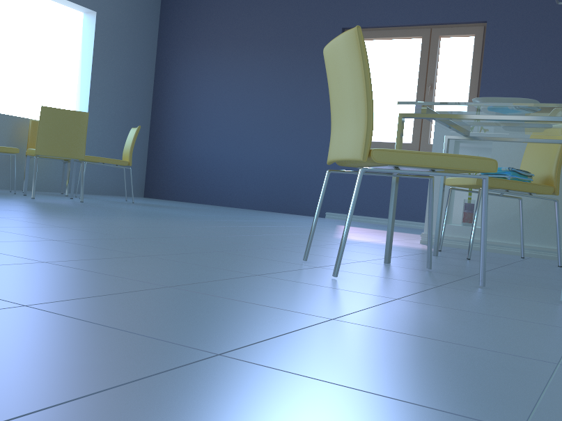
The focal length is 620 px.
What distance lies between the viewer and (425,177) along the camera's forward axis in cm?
211

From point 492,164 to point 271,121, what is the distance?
5120 millimetres

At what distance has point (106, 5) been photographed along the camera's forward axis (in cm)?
687

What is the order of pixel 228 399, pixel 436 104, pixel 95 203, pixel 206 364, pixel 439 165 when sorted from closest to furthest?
1. pixel 228 399
2. pixel 206 364
3. pixel 439 165
4. pixel 436 104
5. pixel 95 203

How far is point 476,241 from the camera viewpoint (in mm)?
3465

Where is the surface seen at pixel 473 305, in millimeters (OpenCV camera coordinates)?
(455, 225, 1440)

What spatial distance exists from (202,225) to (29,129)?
3402 mm

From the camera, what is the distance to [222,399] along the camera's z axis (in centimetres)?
65

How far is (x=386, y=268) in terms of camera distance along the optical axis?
2.07 meters

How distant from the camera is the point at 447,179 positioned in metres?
3.10

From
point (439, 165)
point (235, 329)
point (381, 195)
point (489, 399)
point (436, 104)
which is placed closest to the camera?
point (489, 399)

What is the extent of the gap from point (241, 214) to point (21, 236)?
10.9ft

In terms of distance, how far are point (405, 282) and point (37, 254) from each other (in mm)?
1009

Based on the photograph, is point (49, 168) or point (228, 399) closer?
point (228, 399)

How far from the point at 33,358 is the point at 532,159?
2816 mm

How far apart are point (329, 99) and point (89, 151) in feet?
8.81

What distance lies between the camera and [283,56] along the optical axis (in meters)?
6.70

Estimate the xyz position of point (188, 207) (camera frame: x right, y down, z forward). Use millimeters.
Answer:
(-859, -26, 5780)

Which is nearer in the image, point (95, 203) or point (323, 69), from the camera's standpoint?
point (95, 203)

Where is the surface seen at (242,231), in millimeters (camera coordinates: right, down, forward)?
(-201, 110, 3260)

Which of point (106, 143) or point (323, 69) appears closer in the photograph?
point (323, 69)

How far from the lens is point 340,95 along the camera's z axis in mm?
1858

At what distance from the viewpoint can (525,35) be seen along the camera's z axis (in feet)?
17.9
